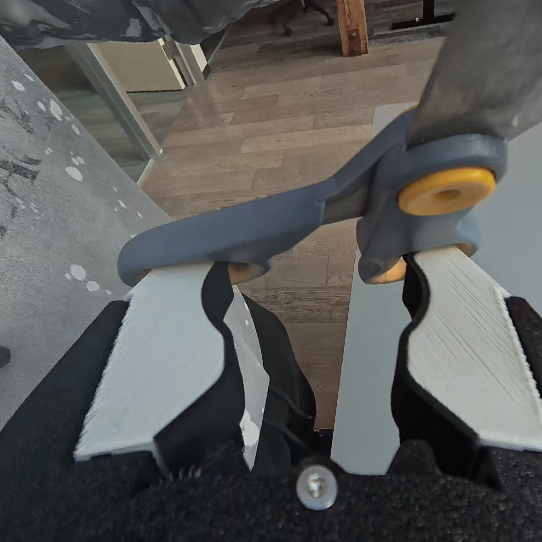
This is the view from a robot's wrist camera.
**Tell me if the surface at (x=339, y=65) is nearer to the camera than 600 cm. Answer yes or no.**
Yes

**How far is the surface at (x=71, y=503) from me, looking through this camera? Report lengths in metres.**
Approximately 0.060 m

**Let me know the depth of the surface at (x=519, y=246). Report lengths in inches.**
Approximately 22.5 in

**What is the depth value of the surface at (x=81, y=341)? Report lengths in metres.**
Approximately 0.086 m

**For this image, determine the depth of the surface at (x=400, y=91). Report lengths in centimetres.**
Approximately 221.5 cm

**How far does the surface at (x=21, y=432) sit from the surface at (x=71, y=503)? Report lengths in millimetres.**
Approximately 18 mm

